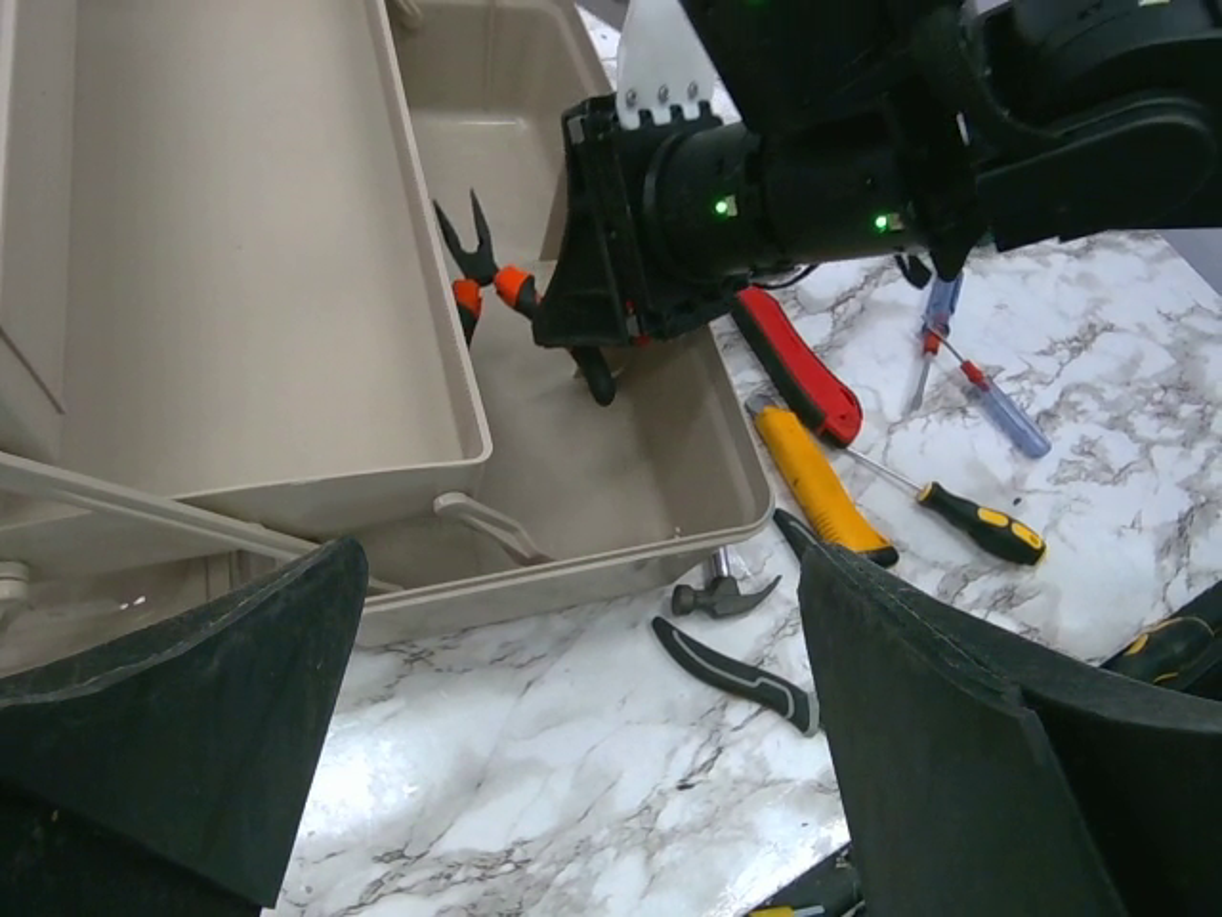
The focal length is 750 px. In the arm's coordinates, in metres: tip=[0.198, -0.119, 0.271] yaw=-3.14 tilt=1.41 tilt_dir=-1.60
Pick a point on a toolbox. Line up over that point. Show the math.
Toolbox: pixel (231, 342)
Going straight down, the gripper lands at: (490, 768)
Gap right in the image: about -0.119 m
Gap up in the image: about 0.125 m
Image right, in the arm's axes = (cos(yaw), sin(yaw)) = (cos(-3.14), sin(-3.14)) = (-1.000, -0.002)
Image up, in the arm's axes = (-sin(yaw), cos(yaw)) = (0.002, -1.000)
Move = gap right * image right + gap up * image up = -0.119 * (-1.000, -0.002) + 0.125 * (0.002, -1.000) = (0.119, -0.125) m
Goal = tip + move = (0.198, -0.119) + (0.119, -0.125) = (0.317, -0.244) m
Length of the move = sqrt(0.119^2 + (-0.125)^2) = 0.173 m
Lined up already (within 0.02 m)? 0.173 >= 0.02, so no
